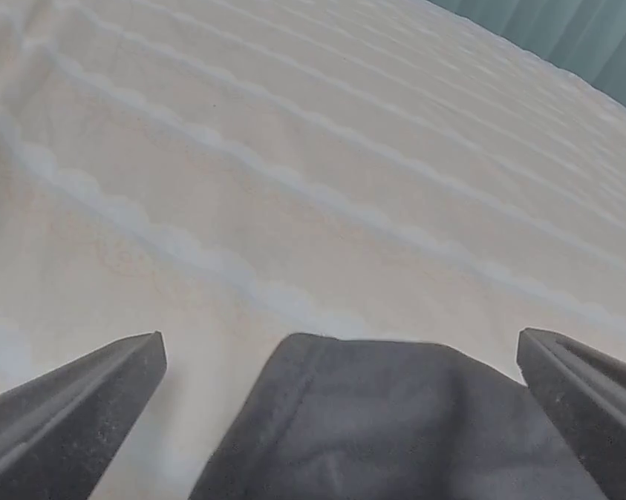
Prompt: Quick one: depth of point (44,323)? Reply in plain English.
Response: About 5.0 inches.

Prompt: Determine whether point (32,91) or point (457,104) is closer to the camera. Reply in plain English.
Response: Point (32,91), I think.

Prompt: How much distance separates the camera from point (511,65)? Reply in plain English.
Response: About 25.6 inches.

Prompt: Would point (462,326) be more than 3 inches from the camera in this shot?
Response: Yes.

